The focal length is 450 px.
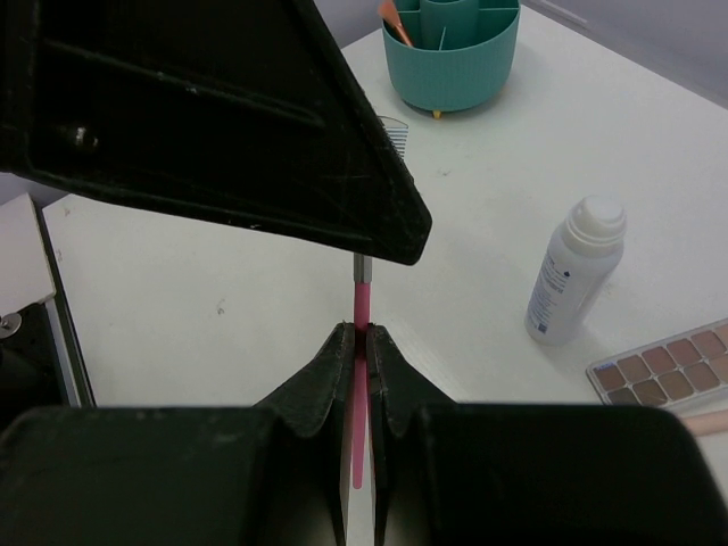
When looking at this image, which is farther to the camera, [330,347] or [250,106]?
[330,347]

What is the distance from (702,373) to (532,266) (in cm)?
15.0

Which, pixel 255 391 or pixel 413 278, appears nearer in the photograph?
pixel 255 391

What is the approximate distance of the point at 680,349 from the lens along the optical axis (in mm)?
348

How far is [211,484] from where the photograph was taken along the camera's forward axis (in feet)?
0.10

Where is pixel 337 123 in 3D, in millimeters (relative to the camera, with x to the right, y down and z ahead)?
(-5, -31, 93)

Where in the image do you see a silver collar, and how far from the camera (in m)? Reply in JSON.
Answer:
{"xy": [363, 269], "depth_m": 0.139}

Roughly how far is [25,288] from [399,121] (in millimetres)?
468

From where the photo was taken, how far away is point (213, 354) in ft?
1.37

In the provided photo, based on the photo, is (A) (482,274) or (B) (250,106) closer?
(B) (250,106)

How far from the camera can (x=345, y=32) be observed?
0.67m

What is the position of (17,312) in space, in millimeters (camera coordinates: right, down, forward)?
(-367, 44, 475)

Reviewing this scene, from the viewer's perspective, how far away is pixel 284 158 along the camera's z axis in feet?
0.31

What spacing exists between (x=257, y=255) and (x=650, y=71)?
50.1 cm

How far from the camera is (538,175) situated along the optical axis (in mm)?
466

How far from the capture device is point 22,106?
0.08 m

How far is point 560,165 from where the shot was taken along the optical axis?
46.9 centimetres

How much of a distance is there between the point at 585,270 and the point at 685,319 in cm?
16.2
